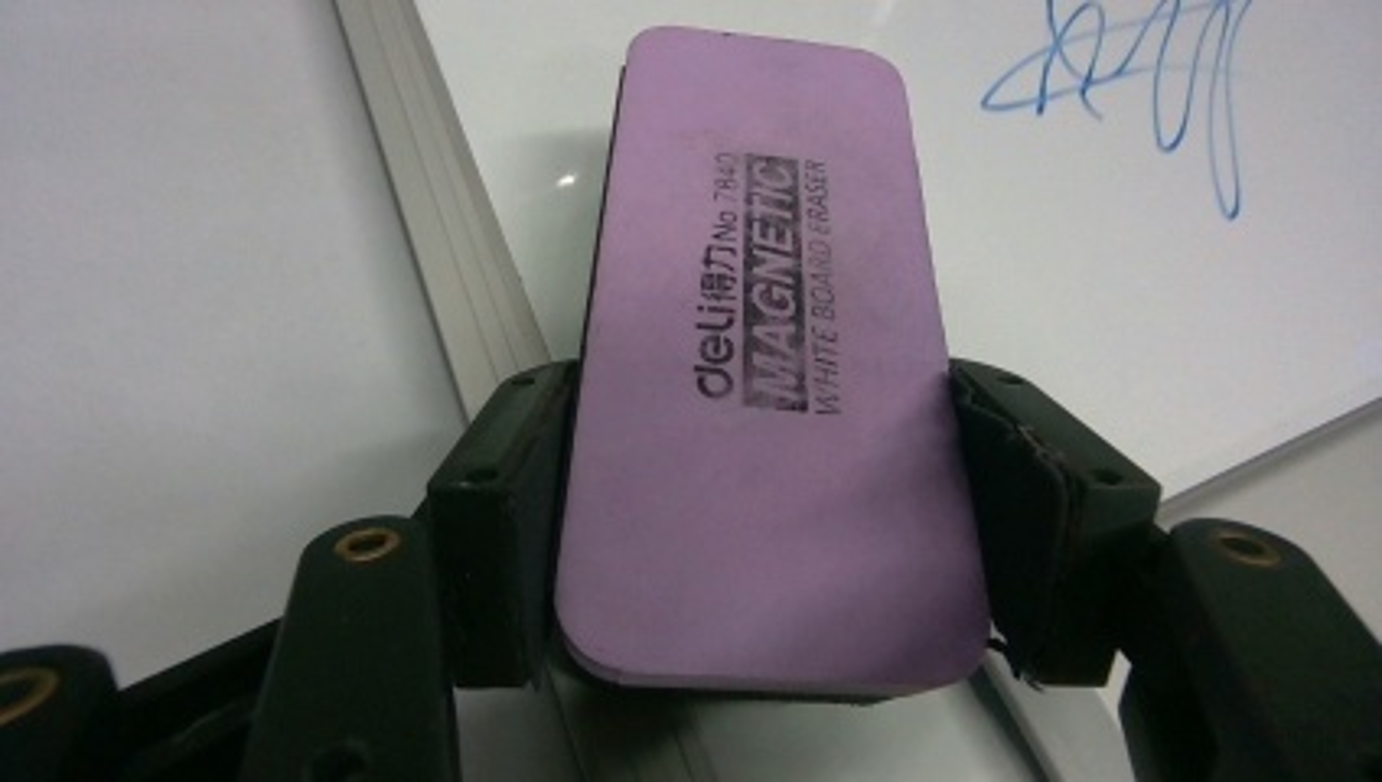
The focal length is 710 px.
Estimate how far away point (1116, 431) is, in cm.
15.4
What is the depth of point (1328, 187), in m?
0.215
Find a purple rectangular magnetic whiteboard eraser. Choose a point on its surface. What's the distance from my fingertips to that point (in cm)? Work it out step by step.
Where the fingertips would meet: at (751, 438), depth ≈ 11.4 cm
Purple rectangular magnetic whiteboard eraser: at (770, 571), depth ≈ 8.3 cm
Ahead = object depth − fingertip depth = 8.3 − 11.4 = -3.1 cm
Right of the fingertips ≈ 0.0 cm
Down from the fingertips ≈ 1.4 cm
Total distance = √(ahead² + right² + down²) = √((-3.1)² + 0.0² + 1.4²) = 3.4 cm
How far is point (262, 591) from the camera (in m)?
0.110
